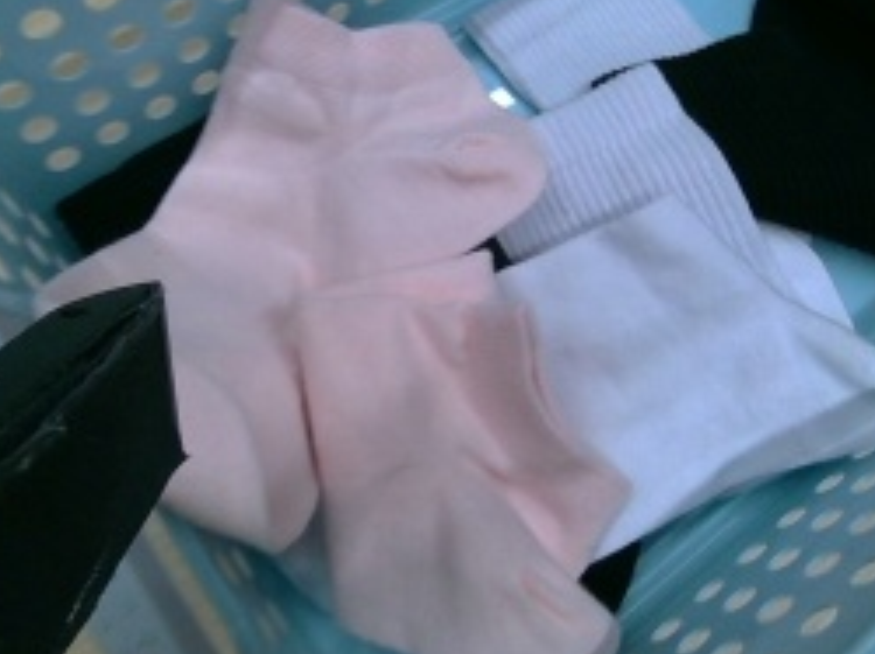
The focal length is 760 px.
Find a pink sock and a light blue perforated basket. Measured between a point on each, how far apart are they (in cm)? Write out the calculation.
Pink sock: pixel (474, 498), depth ≈ 17.6 cm
Light blue perforated basket: pixel (29, 71), depth ≈ 18.0 cm
Difference in the image plane ≈ 14.6 cm
Depth difference = 18.0 - 17.6 = 0.4 cm
Straight-line distance = √(difference in the image plane² + depth difference²) = √(14.6² + 0.4²) = 14.6 cm
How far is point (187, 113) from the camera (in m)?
0.226
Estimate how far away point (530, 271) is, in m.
0.211
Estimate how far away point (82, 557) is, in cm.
7.3
